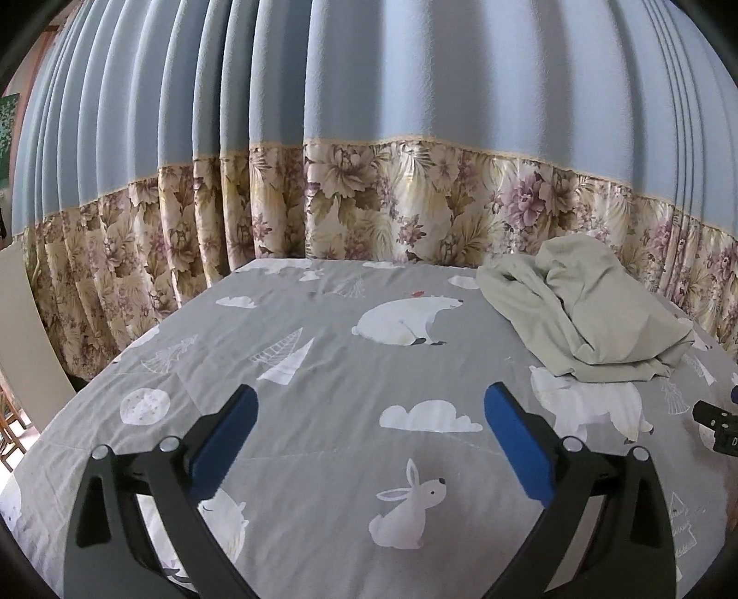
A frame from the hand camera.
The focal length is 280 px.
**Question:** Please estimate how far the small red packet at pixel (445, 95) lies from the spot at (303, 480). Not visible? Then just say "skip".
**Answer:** skip

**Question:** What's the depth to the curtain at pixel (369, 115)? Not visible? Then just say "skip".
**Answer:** 50.7 cm

